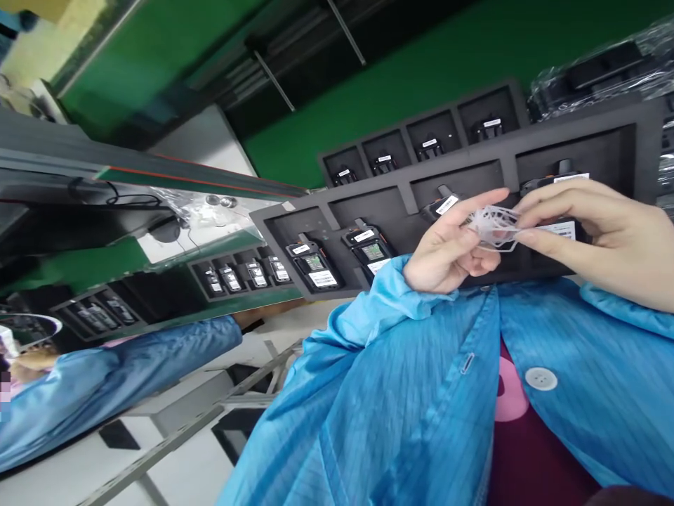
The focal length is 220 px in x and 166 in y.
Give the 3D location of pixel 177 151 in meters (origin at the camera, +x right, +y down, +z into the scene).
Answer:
(-0.525, -0.456, 0.905)

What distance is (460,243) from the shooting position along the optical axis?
14.7 centimetres

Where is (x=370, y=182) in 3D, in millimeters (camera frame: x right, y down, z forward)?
(43, -118, 274)

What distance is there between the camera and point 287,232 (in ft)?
1.287

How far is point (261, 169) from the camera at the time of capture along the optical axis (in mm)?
800

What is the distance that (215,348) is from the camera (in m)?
1.205

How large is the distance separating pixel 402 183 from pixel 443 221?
9.7 cm

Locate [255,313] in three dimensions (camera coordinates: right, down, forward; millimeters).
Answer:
(-490, 497, 1532)

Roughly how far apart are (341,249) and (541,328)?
0.935 ft

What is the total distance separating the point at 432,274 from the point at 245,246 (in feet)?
2.541

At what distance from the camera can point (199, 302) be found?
1036mm

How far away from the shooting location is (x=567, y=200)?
0.360 feet

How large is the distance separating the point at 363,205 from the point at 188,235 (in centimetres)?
89.0

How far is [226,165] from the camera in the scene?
808 millimetres

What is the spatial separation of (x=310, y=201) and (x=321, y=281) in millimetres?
176

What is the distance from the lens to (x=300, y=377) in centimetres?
22.8

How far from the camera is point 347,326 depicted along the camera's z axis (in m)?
0.285

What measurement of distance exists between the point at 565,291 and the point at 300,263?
36.3 centimetres
